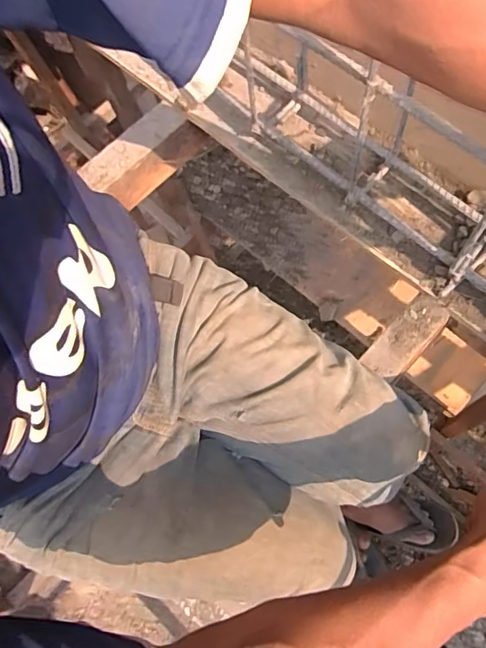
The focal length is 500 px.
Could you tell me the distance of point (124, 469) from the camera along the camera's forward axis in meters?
0.489

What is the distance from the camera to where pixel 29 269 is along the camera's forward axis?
0.911 feet

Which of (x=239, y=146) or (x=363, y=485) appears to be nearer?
(x=363, y=485)

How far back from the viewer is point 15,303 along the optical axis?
0.274 meters

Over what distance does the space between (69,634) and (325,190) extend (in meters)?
0.576

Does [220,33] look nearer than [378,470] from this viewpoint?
Yes

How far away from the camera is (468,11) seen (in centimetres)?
22.0

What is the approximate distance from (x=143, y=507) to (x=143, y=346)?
0.154m

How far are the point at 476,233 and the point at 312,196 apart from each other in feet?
0.843

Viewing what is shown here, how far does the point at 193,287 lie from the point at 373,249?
0.253 m

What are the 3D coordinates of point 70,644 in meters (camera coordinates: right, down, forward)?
(-0.081, 0.157, 0.248)

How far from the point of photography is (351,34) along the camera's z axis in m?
0.258

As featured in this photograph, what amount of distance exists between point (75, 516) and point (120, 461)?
62mm

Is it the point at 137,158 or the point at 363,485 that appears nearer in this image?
the point at 363,485

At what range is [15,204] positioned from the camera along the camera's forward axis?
0.257m

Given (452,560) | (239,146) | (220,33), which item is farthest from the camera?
(239,146)

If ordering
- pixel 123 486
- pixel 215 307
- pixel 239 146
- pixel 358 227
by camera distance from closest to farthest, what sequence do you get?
1. pixel 123 486
2. pixel 215 307
3. pixel 358 227
4. pixel 239 146

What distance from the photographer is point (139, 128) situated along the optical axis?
779 millimetres

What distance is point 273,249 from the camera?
1938 millimetres

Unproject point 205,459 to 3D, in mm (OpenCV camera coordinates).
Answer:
(-35, 146, 531)

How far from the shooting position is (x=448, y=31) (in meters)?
0.228

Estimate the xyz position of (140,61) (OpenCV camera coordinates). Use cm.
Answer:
(-14.1, -38.2, 80.8)

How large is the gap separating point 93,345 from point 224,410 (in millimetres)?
191
